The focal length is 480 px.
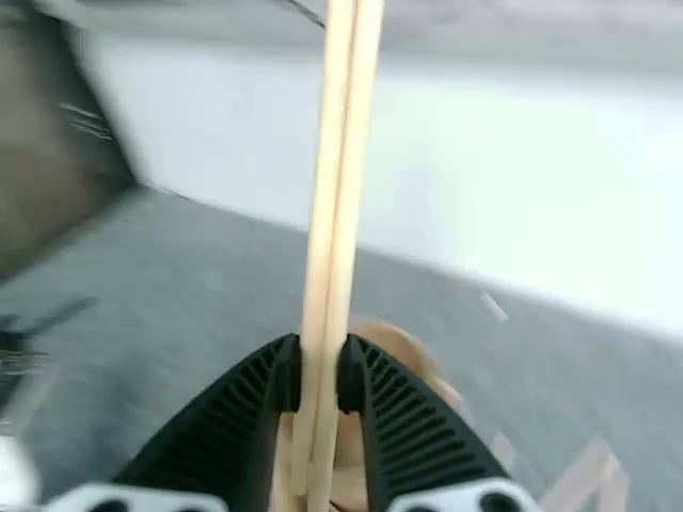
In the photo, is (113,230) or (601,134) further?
(113,230)

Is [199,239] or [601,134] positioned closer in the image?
[601,134]

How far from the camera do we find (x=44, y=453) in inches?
15.53

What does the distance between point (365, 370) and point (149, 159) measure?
2.186 feet

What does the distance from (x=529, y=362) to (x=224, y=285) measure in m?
0.328

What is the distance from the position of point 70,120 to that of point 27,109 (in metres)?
0.052

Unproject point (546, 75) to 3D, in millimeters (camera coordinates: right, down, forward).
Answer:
(144, -136, 362)

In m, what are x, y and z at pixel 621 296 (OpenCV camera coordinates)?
(0.241, 0.035, 0.436)

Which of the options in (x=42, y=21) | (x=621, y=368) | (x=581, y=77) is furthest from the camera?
(x=42, y=21)

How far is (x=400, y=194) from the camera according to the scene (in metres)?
0.498

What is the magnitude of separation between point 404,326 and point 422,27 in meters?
0.262

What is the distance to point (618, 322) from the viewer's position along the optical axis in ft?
1.467

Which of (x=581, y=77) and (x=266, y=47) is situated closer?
(x=581, y=77)

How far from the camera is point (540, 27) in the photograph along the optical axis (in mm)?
322

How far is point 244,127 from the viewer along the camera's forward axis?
0.553 m

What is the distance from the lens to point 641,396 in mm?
387

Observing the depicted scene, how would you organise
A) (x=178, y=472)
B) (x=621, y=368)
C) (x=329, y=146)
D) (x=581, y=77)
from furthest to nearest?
1. (x=621, y=368)
2. (x=581, y=77)
3. (x=329, y=146)
4. (x=178, y=472)

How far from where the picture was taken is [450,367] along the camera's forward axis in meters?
0.425

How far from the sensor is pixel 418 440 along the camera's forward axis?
0.089 meters

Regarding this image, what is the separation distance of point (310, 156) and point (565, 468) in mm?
377

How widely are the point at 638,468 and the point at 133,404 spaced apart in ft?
1.329

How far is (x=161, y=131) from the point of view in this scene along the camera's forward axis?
0.635 meters

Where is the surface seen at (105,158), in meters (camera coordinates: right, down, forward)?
(-0.361, -0.143, 0.702)
